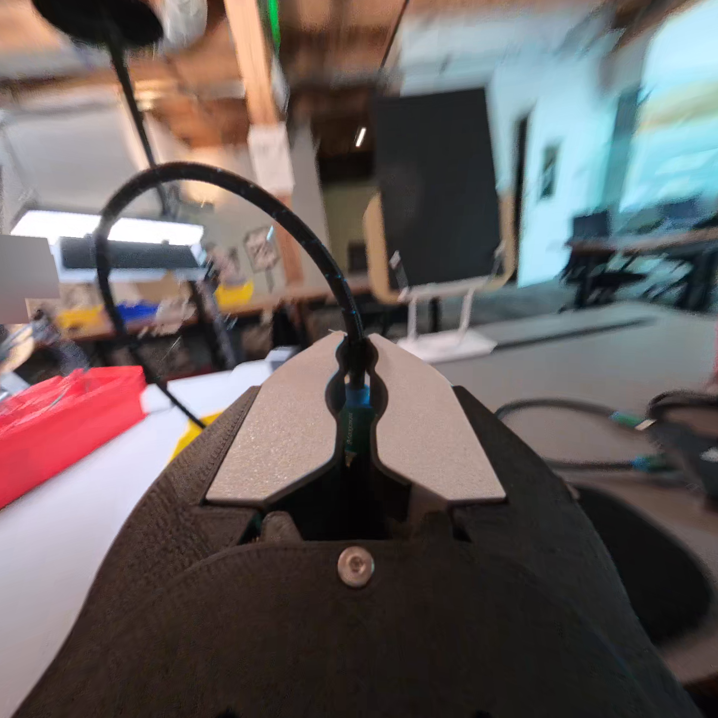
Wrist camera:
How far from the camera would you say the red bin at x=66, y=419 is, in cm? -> Roughly 49.7 centimeters
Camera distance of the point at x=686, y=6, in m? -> Roughly 3.391 meters
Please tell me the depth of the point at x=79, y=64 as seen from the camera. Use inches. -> Roughly 98.1 inches
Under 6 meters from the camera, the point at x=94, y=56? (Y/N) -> Y
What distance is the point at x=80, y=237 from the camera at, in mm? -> Roughly 516 millimeters
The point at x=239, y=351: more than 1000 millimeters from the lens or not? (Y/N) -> Y
